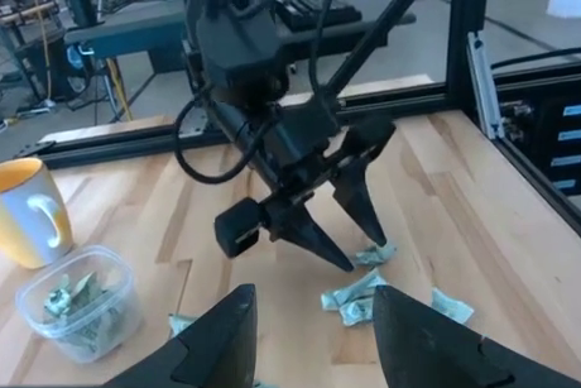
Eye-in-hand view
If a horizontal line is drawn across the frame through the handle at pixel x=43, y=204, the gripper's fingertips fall below it.
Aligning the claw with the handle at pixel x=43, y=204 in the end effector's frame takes 24.6 cm to the left and 5.8 cm down.
